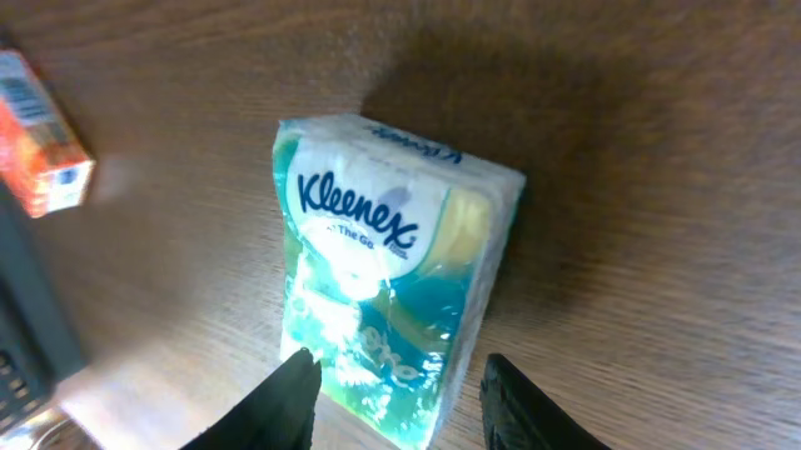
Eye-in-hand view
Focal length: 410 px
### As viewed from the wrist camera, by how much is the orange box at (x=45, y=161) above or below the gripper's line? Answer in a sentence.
In the gripper's frame, the orange box at (x=45, y=161) sits relative to its pointing line, up or down, at 1.5 centimetres up.

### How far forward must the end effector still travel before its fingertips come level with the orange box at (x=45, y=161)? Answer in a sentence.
The along-axis distance from the fingertips to the orange box at (x=45, y=161) works out to 12.7 centimetres.

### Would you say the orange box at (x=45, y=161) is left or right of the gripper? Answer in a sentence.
The side of the gripper that the orange box at (x=45, y=161) is on is the left.

